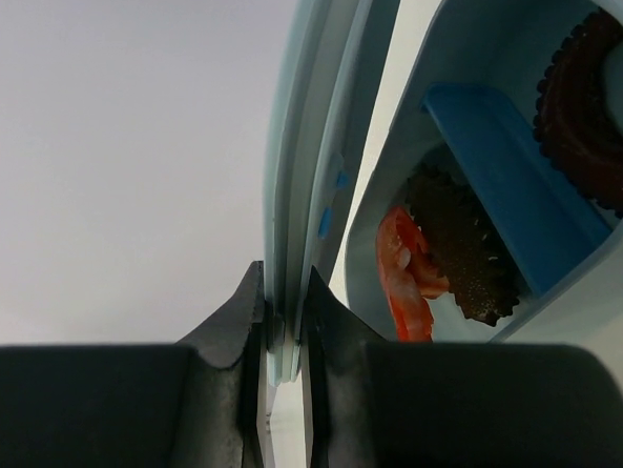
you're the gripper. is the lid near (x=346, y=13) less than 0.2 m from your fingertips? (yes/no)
Yes
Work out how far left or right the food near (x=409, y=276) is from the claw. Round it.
0.06 m to the right
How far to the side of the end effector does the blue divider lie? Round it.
0.08 m to the right
